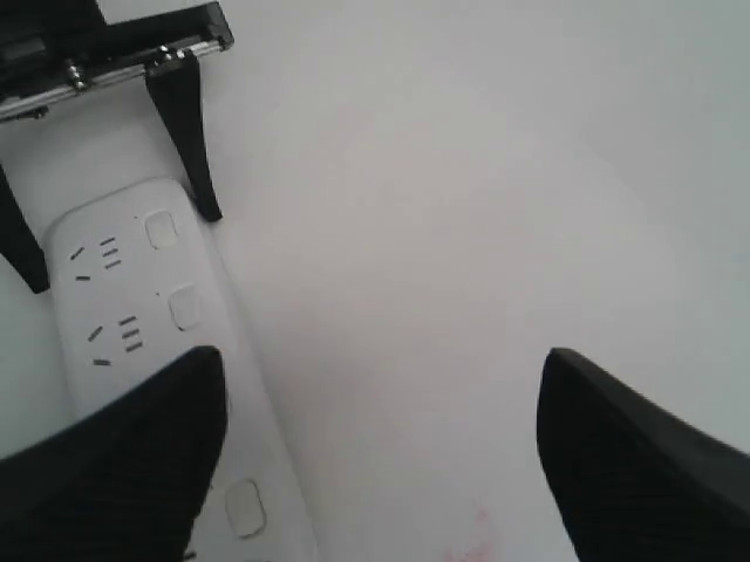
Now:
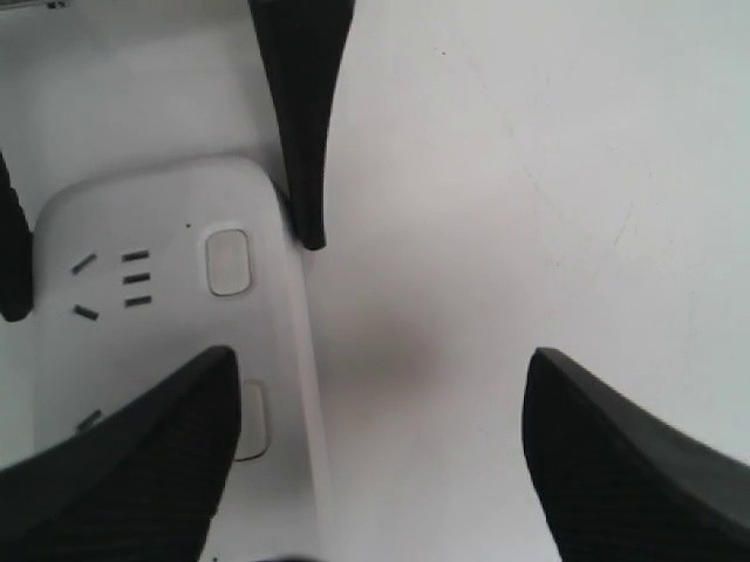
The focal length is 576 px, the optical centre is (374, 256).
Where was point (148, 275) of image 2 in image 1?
[116, 249]
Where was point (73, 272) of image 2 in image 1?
[71, 259]
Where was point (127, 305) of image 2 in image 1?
[106, 267]
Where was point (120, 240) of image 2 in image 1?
[96, 235]
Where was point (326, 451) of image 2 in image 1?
[247, 331]
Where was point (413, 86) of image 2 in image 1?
[260, 122]
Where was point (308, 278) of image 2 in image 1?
[218, 241]
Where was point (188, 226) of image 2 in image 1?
[135, 217]
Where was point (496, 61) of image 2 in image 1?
[306, 97]
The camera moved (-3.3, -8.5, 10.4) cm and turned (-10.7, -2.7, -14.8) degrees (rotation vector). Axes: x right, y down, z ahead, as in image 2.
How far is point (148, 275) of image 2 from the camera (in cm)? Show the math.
Same point in image 1: (116, 249)
Lens distortion: small
With the camera's turn undone = (116, 249) rotated by (10.7, 2.7, 14.8) degrees = (165, 79)
Shift in y = 79 - 275 = -196 px
Pixels from centre = 79 - 256 = -177 px
Depth = (focal length * move down - pixels from centre * move ahead) / shift = (576 * (-8.5) - (-177) * 10.4) / (-196) = (-4896 - (-1840.8)) / (-196) = -3055.2 / (-196) = 15.6 cm
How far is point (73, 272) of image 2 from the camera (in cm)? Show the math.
Same point in image 1: (71, 259)
Lens distortion: small
With the camera's turn undone = (71, 259) rotated by (10.7, 2.7, 14.8) degrees = (120, 77)
Shift in y = 77 - 272 = -195 px
Pixels from centre = 77 - 256 = -179 px
Depth = (focal length * move down - pixels from centre * move ahead) / shift = (576 * (-8.5) - (-179) * 10.4) / (-195) = (-4896 - (-1861.6)) / (-195) = -3034.4 / (-195) = 15.6 cm
